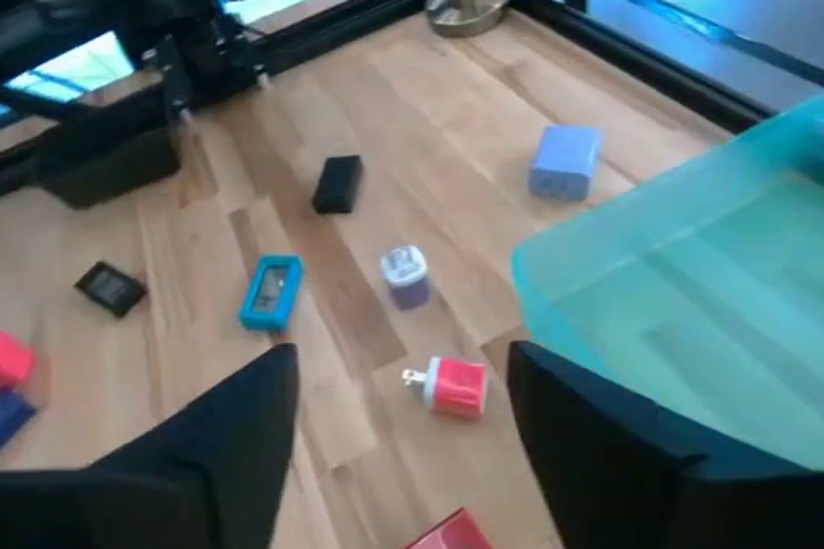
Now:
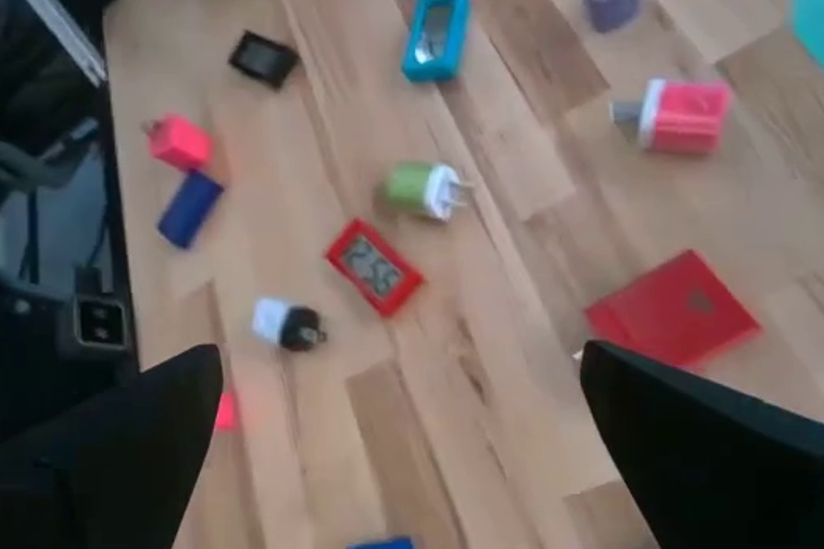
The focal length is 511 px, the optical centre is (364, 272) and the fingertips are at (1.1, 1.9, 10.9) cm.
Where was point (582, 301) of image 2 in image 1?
out of view
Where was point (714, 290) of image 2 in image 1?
[480, 545]
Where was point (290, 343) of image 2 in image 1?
out of view
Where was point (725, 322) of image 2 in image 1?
out of view
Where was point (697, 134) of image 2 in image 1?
[464, 403]
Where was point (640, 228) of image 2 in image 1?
[428, 484]
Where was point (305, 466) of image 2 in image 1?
out of view
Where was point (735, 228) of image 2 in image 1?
[499, 488]
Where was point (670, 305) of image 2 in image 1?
out of view
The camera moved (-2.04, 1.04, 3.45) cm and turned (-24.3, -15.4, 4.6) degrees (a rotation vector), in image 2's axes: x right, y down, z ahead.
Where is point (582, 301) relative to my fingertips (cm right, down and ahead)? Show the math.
In image 1: out of view, so can't triangulate
Depth by eye ≈ 27.4 cm
Right of the camera = (x − centre x) × depth / focal length = (582 − 364) × 27.4 / 511 = 11.7 cm
Down from the camera = (y − centre y) × depth / focal length = (301 − 272) × 27.4 / 511 = 1.6 cm
From the fingertips = (right, down, depth) − fingertips = (11.7, 1.6, 27.4) − (1.1, 1.9, 10.9) = (10.6, -0.3, 16.5) cm
If I closed now, would that point be between the fingertips? no
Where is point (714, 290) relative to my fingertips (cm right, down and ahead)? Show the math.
In image 1: (480, 545)
Lens distortion: small
With the camera's turn undone = (480, 545) rotated by (24.3, 15.4, -4.6) degrees = (628, 304)
Parallax in x = 628 − 714 = -86 px
Pixels from centre = 628 − 364 = 264 px
Depth = (focal length × move right − pixels from centre × move ahead) / parallax = (511 × (-2.04) − 264 × 3.45) / (-86) = (-1042.44 − 910.8) / (-86) = -1953.24 / (-86) = 22.7 cm
Right of the camera ≈ 15.7 cm
Down from the camera ≈ 0.8 cm
From the fingertips = (right, down, depth) − fingertips = (15.7, 0.8, 22.7) − (1.1, 1.9, 10.9) = (14.6, -1.1, 11.8) cm
If I closed now, would that point be between the fingertips? no
